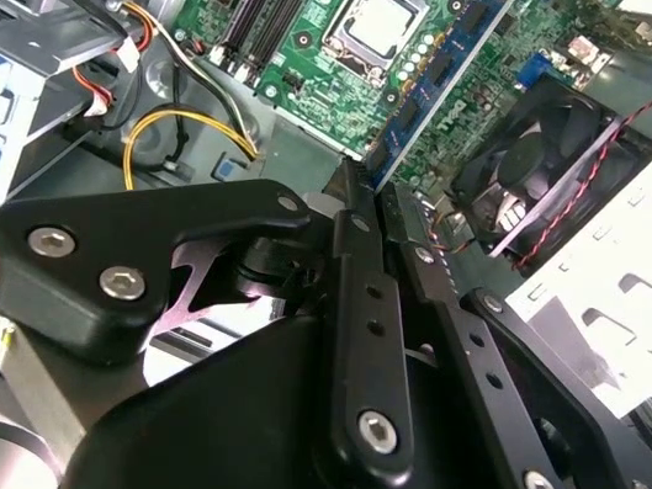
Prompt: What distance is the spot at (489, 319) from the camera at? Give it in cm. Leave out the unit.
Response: 11.1

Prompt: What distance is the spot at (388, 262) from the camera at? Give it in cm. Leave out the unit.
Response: 12.2

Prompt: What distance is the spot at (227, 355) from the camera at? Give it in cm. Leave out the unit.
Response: 7.6

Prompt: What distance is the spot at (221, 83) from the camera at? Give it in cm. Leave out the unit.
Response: 35.3

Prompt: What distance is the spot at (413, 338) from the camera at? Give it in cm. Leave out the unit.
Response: 10.3

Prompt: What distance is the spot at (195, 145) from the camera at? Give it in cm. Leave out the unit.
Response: 38.4

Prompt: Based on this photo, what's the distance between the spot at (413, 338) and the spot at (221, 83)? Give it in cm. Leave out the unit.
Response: 30.1

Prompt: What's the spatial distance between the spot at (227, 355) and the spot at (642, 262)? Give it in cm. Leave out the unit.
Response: 47.4

